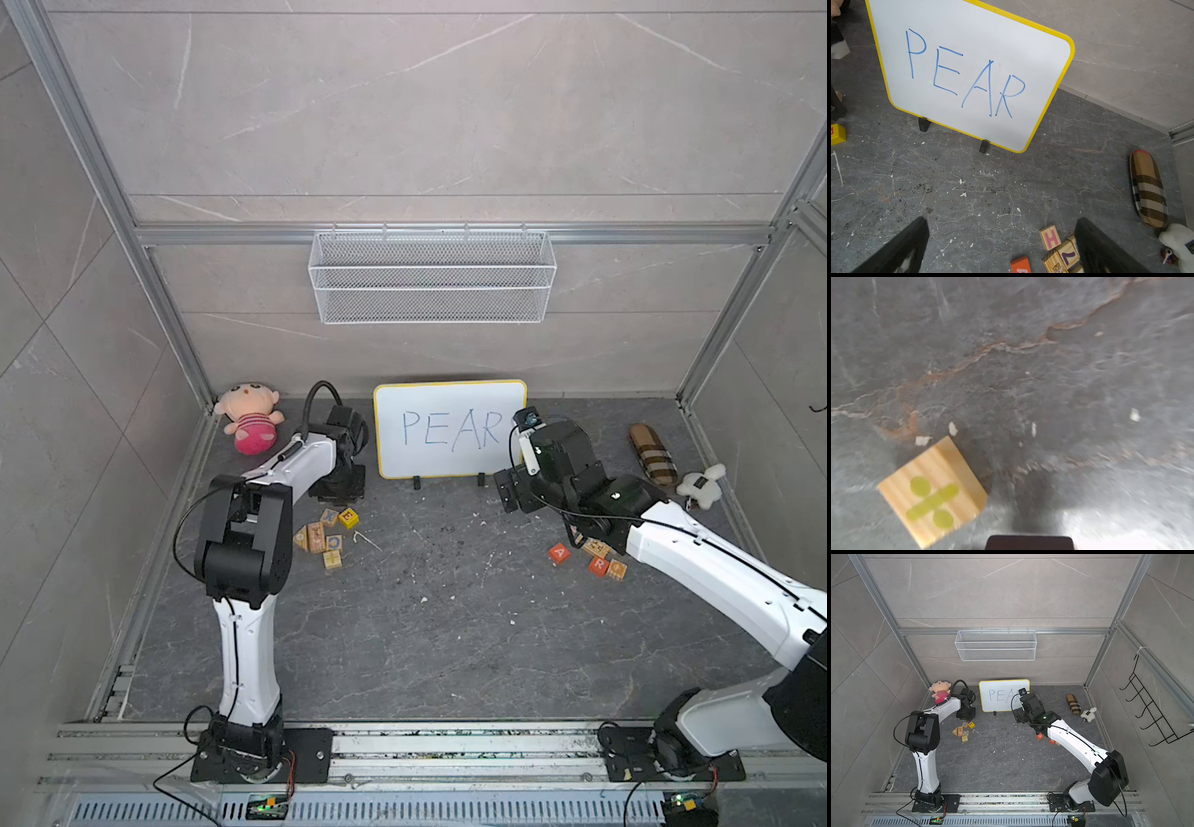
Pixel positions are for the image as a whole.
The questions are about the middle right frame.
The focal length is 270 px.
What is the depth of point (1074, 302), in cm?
9.7
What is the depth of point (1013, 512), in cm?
11.6
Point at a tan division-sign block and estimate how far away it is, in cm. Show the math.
Pixel: (933, 491)
Opposite edges: (900, 519), (971, 469)
Size in the image = sqrt((971 - 900)^2 + (519 - 469)^2) = 87 px
Physical size: about 3.3 cm
Depth = focal length * physical size / size in the image = 270 * 3.3 / 87 = 10.2 cm
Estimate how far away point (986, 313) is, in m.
0.100
